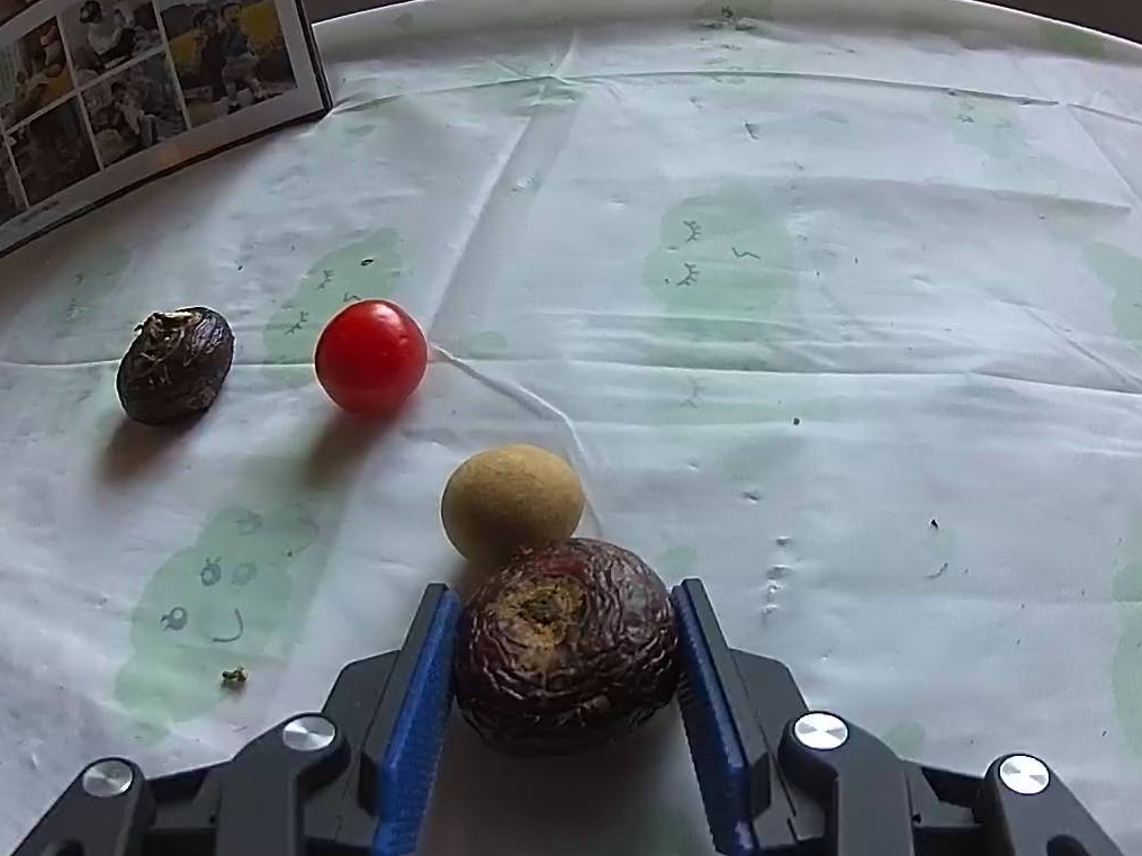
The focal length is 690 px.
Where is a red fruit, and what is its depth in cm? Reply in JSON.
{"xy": [369, 357], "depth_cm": 16.5}
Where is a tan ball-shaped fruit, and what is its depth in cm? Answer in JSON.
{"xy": [512, 505], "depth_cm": 12.8}
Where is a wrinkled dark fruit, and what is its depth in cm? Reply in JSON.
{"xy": [566, 640], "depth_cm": 10.0}
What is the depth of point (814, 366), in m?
0.164
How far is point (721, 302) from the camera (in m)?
0.184
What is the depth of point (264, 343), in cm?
20.7
